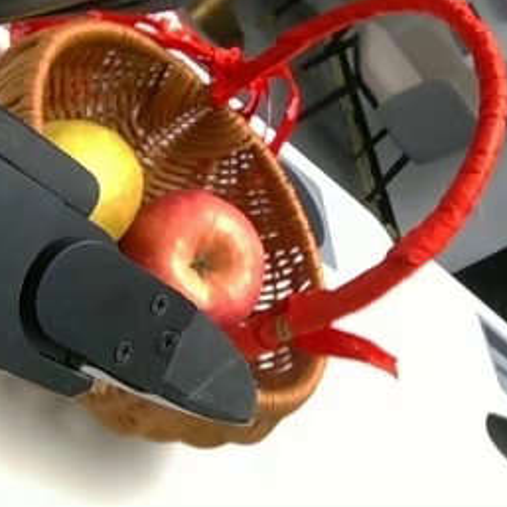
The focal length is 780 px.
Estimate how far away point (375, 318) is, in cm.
62.9
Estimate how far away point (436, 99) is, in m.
2.790
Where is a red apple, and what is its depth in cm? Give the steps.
Position in the image: (196, 249)
Endpoints: (147, 205), (259, 289)
Size in pixels = sqrt((259 - 147)^2 + (289 - 205)^2) = 140 px
True size ≈ 6.1 cm
Depth = focal length * true size / size in pixels = 780 * 6.1 / 140 = 34.0 cm
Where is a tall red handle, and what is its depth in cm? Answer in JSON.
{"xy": [478, 164], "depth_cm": 22.1}
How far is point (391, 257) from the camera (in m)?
0.219
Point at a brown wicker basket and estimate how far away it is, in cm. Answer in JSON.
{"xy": [304, 243], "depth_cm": 39.2}
